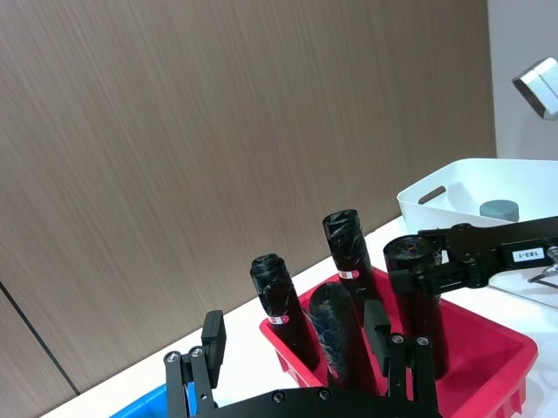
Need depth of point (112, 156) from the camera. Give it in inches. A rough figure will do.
Looking through the camera, point (112, 156) is about 19 in away.

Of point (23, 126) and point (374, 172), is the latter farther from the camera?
yes

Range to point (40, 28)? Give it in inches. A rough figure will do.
From where the picture was taken, point (40, 28) is about 16 in away.

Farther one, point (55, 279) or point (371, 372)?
Seen from the camera, of point (55, 279) and point (371, 372) the further one is point (55, 279).

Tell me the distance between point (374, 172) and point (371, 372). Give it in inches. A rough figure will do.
Straight-line distance, point (374, 172) to point (371, 372): 18 in.

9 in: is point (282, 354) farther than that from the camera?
yes

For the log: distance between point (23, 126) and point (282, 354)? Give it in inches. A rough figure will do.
The Euclidean distance from point (23, 126) to point (282, 354) measures 17 in.

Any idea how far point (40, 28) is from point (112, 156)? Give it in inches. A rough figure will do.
The vector from point (40, 28) to point (112, 156) has a length of 7 in.

